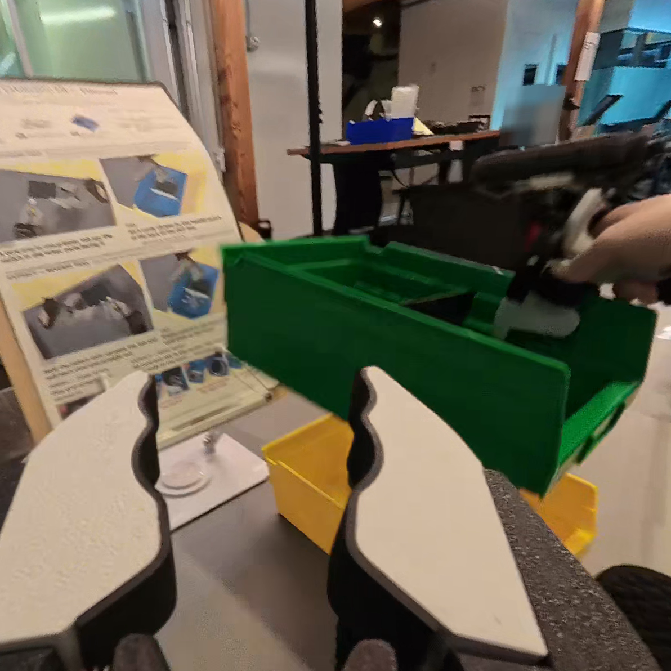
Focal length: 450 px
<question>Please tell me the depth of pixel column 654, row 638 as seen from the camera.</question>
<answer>I'd say 41.5 cm.</answer>
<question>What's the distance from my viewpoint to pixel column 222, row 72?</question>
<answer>Estimated at 296.0 cm.</answer>
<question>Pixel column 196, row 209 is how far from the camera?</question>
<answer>Roughly 55.4 cm from the viewpoint.</answer>
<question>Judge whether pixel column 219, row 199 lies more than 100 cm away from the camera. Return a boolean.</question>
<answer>False</answer>
